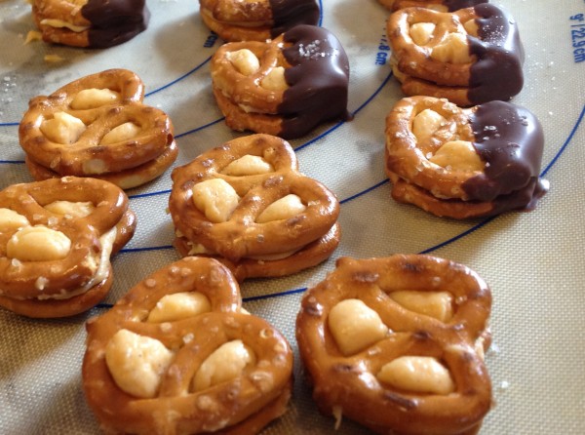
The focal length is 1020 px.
### What's the dark chocolate coating at pixel [313, 80]'s width? Use a full sentence.
The dark chocolate coating at pixel [313, 80] measures 0.8 inches across.

### Estimate the distance between the camera and the dark chocolate coating at pixel [313, 80]. Use a full sentence.
By my estimate, the dark chocolate coating at pixel [313, 80] is 12.0 inches from the camera.

